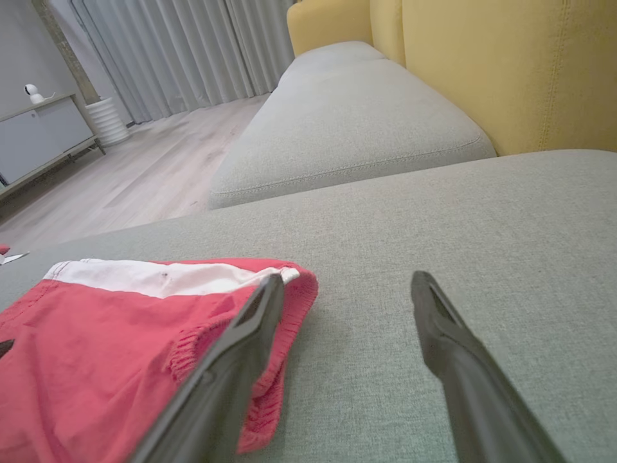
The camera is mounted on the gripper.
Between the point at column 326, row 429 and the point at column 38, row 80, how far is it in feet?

11.9 feet

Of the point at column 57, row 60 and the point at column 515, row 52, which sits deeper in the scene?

The point at column 57, row 60

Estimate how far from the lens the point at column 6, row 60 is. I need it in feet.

8.3 feet

